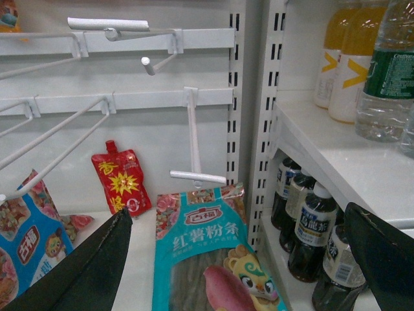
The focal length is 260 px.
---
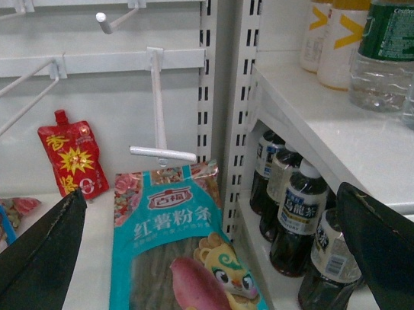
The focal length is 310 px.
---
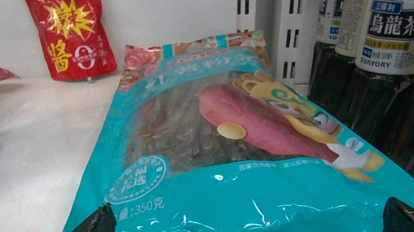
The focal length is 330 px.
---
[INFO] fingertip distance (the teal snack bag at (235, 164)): 3.9 in
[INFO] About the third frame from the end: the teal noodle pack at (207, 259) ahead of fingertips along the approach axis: 8.3 in
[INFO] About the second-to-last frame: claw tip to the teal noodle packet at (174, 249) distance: 13.9 in
